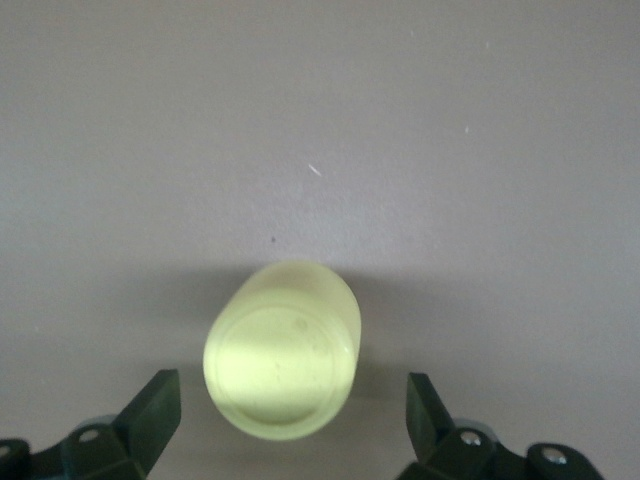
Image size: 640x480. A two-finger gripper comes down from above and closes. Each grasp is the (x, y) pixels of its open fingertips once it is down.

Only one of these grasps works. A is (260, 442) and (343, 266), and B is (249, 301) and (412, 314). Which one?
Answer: A

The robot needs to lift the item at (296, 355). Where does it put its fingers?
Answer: [[200, 309], [370, 384]]

